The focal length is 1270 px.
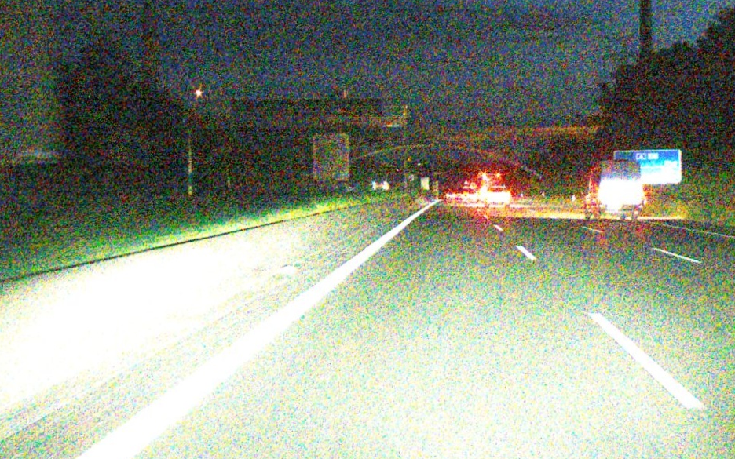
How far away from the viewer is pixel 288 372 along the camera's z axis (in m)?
10.4

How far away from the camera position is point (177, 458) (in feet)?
23.7

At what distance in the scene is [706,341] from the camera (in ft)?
41.1

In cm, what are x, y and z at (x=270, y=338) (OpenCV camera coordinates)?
(-95, 103, 1272)

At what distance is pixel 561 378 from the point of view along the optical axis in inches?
393

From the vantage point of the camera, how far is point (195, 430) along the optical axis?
8093 mm

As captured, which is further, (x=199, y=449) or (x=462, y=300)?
(x=462, y=300)

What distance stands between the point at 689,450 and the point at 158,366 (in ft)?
16.4

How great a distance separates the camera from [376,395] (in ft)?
30.6

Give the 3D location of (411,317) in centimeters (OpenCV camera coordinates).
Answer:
(51, 97, 1472)

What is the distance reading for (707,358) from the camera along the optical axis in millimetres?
11381

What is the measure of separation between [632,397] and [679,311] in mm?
6655

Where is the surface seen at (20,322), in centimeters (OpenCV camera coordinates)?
(-252, 65, 958)

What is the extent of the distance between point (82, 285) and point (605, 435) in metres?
5.13

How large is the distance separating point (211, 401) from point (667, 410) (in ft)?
10.4

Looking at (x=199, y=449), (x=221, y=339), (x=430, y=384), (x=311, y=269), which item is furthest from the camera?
(x=311, y=269)

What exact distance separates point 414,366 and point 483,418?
96.4 inches

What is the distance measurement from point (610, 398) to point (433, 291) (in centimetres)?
919

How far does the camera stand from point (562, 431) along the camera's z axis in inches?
312

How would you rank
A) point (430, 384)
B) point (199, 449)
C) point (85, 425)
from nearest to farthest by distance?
point (199, 449), point (85, 425), point (430, 384)

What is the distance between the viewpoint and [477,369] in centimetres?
1053

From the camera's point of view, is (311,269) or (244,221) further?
(311,269)
